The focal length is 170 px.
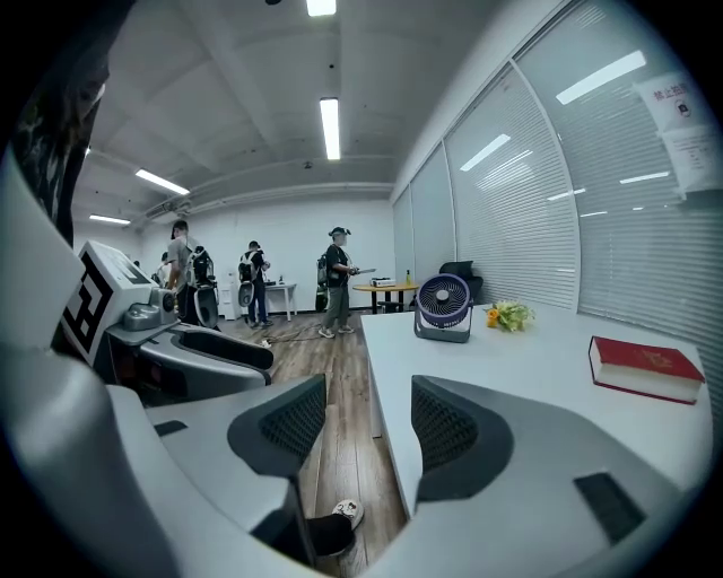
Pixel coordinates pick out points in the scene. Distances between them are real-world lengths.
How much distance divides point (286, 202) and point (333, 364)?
3.742 meters

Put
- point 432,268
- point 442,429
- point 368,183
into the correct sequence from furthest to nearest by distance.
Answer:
point 368,183 → point 432,268 → point 442,429

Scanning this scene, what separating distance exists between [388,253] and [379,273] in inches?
19.97

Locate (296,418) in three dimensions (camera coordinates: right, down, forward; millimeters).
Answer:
(-32, 60, 69)

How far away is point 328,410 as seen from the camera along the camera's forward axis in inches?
44.61

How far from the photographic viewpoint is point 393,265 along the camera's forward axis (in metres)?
3.818

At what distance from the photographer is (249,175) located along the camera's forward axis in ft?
10.507

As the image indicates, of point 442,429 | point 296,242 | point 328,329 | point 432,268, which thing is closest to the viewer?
point 442,429

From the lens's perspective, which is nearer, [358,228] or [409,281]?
[409,281]

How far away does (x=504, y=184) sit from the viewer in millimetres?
859

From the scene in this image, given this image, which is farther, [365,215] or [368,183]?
[365,215]

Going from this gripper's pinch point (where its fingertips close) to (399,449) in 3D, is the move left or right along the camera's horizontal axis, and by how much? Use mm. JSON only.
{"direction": "right", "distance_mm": 50}

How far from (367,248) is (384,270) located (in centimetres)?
61.7

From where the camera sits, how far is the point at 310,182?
3.381 metres

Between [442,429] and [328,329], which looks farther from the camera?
[328,329]

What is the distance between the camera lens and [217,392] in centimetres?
8.6

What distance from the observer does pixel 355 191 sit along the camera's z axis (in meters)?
3.618

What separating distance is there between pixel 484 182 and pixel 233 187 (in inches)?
199.89

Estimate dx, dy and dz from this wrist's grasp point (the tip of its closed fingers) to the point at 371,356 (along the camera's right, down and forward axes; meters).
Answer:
(0.025, 0.103, 0.310)

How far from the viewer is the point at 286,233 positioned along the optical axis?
11.943ft

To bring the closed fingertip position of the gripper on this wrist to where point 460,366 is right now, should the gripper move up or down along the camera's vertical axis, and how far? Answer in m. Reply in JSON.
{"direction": "down", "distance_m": 0.106}

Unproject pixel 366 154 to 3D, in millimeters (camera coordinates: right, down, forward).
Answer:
(60, -3084, 3135)

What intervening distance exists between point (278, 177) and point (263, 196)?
59.0cm

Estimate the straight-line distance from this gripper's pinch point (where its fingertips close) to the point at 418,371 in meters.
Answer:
0.279

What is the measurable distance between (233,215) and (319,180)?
7.853 feet

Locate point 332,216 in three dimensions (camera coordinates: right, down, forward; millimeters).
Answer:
(-708, -1780, 3653)

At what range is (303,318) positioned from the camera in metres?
3.554
